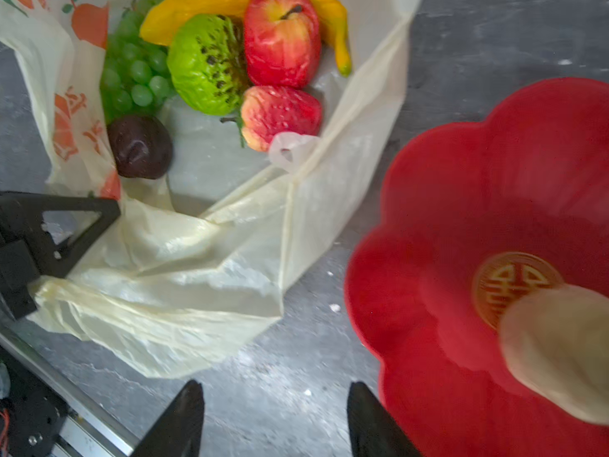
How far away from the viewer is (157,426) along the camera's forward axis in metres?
0.06

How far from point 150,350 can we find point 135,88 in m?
0.22

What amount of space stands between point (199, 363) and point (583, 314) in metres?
0.23

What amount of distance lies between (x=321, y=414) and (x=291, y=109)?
0.24m

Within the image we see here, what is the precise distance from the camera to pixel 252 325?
0.662 ft

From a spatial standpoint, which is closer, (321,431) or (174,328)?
(174,328)

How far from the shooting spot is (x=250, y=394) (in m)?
0.25

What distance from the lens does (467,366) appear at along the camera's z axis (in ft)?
0.74

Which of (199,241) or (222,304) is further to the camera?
(199,241)

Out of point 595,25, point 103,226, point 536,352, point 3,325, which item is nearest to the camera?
point 536,352

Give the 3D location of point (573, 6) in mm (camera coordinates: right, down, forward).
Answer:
(211, -164, 249)

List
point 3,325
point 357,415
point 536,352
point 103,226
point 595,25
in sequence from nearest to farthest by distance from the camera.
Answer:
point 357,415 → point 536,352 → point 103,226 → point 595,25 → point 3,325

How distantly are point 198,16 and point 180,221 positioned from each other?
6.32 inches

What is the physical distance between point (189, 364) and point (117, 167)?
0.17 metres

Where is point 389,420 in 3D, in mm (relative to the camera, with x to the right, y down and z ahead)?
(21, 45, 71)

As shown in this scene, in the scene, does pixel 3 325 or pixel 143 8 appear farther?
pixel 3 325

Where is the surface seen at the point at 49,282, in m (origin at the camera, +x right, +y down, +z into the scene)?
(-0.162, 0.032, 0.160)

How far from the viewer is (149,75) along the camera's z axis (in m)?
0.26

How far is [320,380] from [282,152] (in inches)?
7.10

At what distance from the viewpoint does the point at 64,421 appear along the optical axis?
0.27 meters

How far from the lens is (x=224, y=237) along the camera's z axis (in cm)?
24.3

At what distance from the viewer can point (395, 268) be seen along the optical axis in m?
0.22

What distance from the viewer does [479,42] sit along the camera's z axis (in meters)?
0.26
